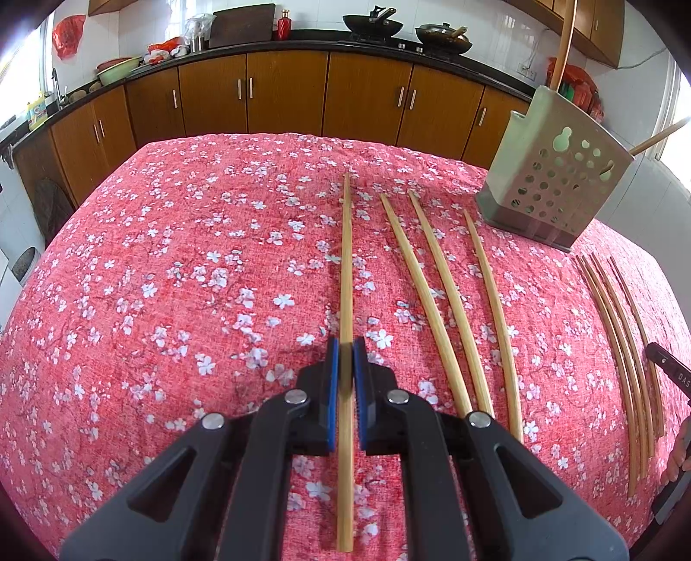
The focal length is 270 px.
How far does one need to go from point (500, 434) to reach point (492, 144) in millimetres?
1576

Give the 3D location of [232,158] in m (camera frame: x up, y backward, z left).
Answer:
(0.134, -0.248, 0.121)

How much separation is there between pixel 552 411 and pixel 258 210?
0.835ft

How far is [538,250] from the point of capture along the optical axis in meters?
0.216

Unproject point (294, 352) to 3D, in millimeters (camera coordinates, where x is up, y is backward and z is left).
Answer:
(-35, -128, 25)

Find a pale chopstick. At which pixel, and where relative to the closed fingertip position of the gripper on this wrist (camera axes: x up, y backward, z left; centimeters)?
[345, 258], offset (4.9, -3.8, -0.1)

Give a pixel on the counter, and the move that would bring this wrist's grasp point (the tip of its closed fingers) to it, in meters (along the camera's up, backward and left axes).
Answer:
[172,302], offset (0.022, -0.005, 0.103)

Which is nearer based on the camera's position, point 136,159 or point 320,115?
point 136,159

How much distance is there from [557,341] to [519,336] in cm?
4.2

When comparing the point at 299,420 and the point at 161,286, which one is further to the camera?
the point at 161,286

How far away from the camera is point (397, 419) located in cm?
6.8

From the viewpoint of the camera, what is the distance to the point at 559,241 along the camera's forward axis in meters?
0.219

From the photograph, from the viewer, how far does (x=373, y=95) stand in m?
1.021

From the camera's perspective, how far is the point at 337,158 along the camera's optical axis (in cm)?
26.4

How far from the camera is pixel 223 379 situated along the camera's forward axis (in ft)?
0.374

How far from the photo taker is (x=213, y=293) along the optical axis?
14.3cm

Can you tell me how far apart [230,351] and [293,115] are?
1307 millimetres

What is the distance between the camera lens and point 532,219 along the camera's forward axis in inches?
8.25

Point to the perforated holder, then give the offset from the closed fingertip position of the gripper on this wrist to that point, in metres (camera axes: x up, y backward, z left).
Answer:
[557, 172], offset (0.132, -0.033, -0.188)
